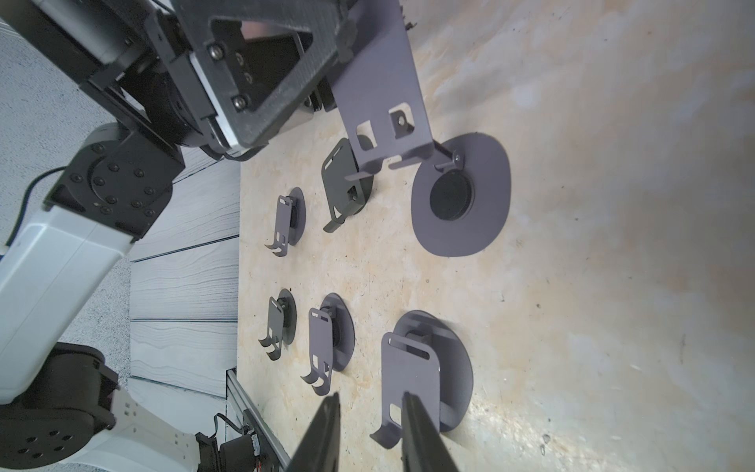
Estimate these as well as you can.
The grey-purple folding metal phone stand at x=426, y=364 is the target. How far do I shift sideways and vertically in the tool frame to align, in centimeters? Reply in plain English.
The alignment correction needed for the grey-purple folding metal phone stand at x=426, y=364 in the gripper's frame is 3.8 centimeters right and 6.5 centimeters down.
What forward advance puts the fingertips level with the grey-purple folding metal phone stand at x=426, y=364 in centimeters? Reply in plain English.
Measured along the approach axis, the fingertips are short of the grey-purple folding metal phone stand at x=426, y=364 by 7.4 centimeters.
